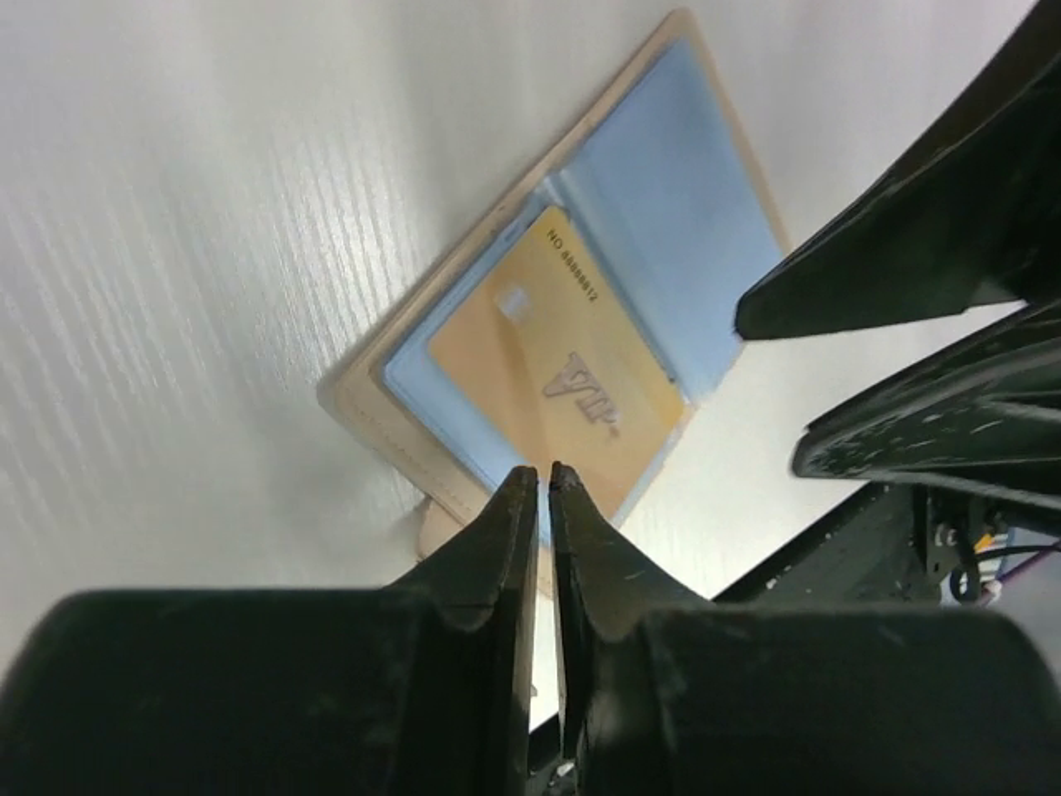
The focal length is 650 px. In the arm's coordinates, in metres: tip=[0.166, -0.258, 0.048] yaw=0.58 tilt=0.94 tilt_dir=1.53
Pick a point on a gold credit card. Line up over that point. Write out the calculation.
Gold credit card: pixel (542, 349)
Where the gripper would land: (470, 456)
Error right in the picture ≈ 0.022 m
Error up in the picture ≈ 0.028 m
Picture right, in the arm's axes = (cos(yaw), sin(yaw)) = (cos(0.58), sin(0.58)) = (0.836, 0.548)
Picture up, in the arm's axes = (-sin(yaw), cos(yaw)) = (-0.548, 0.836)
Move = error right × picture right + error up × picture up = 0.022 × (0.836, 0.548) + 0.028 × (-0.548, 0.836) = (0.003, 0.035) m
Goal = tip + move = (0.166, -0.258) + (0.003, 0.035) = (0.169, -0.223) m
Distance to move = √(0.003² + 0.035²) = 0.035 m
Lined up to begin with (within 0.02 m)? 0.035 ≥ 0.02, so no
